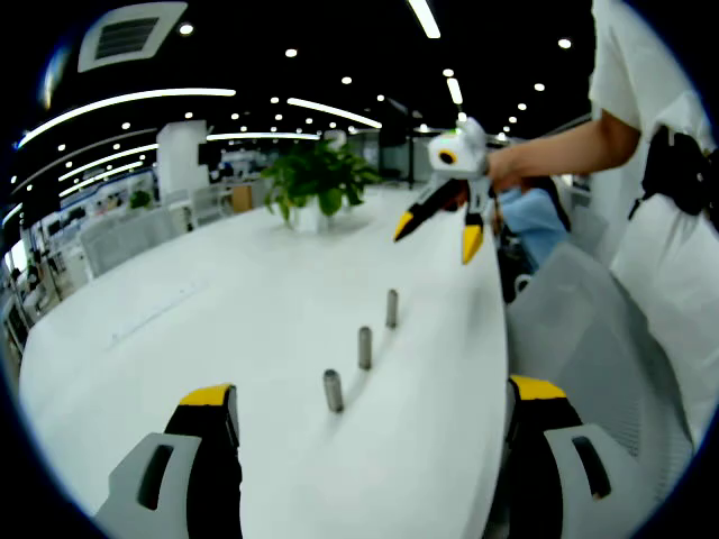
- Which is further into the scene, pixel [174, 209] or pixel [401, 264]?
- Pixel [174, 209]
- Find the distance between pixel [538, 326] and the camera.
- 0.273 metres
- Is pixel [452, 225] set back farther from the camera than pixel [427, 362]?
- Yes
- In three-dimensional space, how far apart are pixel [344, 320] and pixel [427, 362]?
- 0.140 metres
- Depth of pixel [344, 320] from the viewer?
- 0.354 metres
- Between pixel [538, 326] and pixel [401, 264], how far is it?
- 0.328 metres
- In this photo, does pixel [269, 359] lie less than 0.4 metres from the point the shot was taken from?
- Yes
